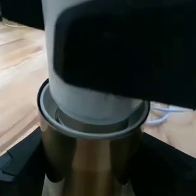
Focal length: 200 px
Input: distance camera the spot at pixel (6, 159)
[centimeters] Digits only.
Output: 6.3
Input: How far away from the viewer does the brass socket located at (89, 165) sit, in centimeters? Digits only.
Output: 6.9
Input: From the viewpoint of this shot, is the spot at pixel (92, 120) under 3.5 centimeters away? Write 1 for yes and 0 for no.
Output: 0
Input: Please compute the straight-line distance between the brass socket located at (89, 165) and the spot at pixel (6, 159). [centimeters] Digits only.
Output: 2.8
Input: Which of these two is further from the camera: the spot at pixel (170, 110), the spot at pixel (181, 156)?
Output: spot at pixel (170, 110)
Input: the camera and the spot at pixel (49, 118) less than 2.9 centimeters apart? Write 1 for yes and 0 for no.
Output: 0
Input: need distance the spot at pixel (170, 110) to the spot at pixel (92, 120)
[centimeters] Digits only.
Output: 29.7
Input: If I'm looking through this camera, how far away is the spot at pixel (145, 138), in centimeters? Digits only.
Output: 9.0
